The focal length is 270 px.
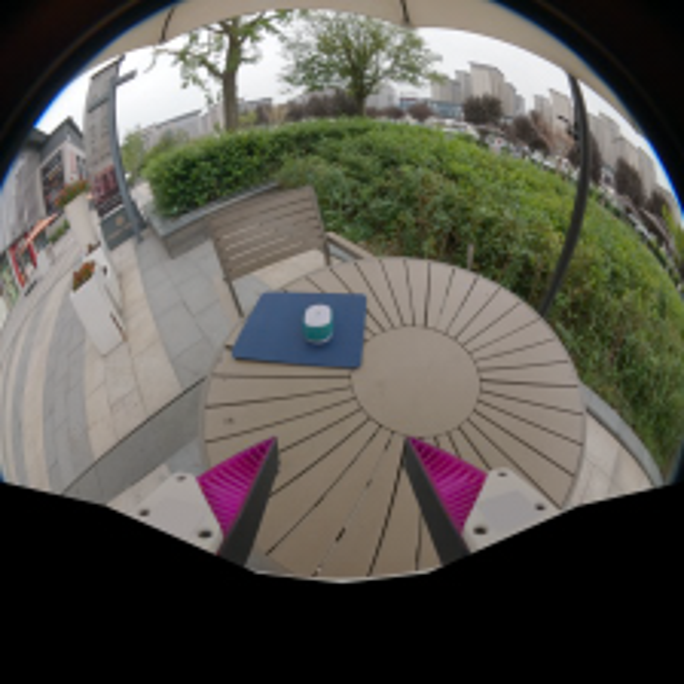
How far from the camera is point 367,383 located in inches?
18.01

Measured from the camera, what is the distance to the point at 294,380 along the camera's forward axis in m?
0.47

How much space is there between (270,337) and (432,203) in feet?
5.80

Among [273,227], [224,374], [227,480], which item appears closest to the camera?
[227,480]

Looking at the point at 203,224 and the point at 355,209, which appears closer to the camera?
the point at 355,209

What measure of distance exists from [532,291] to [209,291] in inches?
91.90

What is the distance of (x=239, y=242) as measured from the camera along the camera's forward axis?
3.107 feet

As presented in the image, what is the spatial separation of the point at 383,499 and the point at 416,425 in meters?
0.13

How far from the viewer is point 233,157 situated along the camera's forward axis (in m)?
2.38

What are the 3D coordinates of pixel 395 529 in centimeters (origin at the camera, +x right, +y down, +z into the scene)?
(7.2, 25.7, 29.0)

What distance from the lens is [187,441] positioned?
1100 mm

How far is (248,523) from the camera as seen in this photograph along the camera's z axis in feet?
0.28

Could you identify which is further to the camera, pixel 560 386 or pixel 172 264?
pixel 172 264

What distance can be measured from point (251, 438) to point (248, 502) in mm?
330

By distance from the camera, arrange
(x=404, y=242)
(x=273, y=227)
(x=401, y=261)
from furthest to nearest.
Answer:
1. (x=404, y=242)
2. (x=273, y=227)
3. (x=401, y=261)

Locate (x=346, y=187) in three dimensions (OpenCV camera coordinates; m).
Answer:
(0.039, -1.394, 2.153)

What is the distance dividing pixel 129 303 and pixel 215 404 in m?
2.32

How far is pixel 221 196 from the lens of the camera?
8.473 feet

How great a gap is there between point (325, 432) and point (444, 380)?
22.7cm

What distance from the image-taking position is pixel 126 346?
1512 mm

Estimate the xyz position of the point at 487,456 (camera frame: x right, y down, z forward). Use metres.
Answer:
(0.228, 0.182, 0.347)

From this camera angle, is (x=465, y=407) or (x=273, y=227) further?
(x=273, y=227)

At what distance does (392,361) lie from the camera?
0.49 meters
